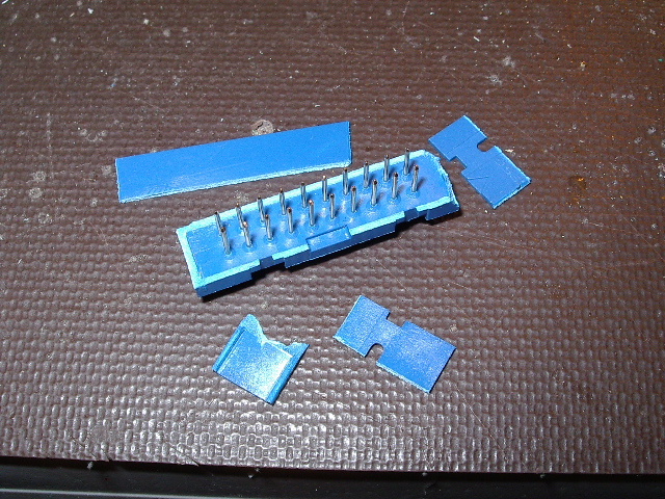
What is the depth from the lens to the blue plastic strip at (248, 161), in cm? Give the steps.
Edge pixels: (117, 181), (350, 142)
True size across the line of sight ≈ 3.0 cm
Apparent size = √((350 - 117)² + (181 - 142)²) = 236 px
Focal length ≈ 1000 px
Depth = focal length · true size / apparent size = 1000 · 3.0 / 236 = 12.7 cm
